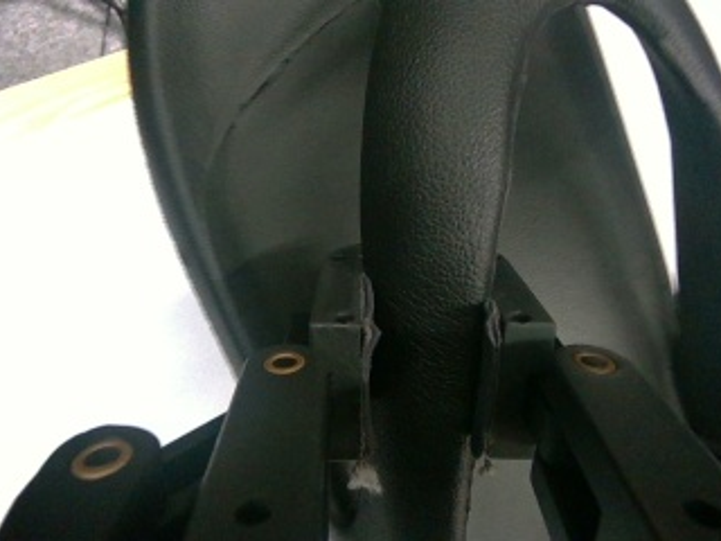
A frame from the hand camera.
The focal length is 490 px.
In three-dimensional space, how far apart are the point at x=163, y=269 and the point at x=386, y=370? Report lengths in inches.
Around 11.3 inches
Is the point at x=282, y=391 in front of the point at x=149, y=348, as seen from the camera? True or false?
True
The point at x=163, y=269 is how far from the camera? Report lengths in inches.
Around 13.2 inches
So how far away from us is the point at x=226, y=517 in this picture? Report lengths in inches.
Around 1.8 inches
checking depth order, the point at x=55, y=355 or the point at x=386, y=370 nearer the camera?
The point at x=386, y=370
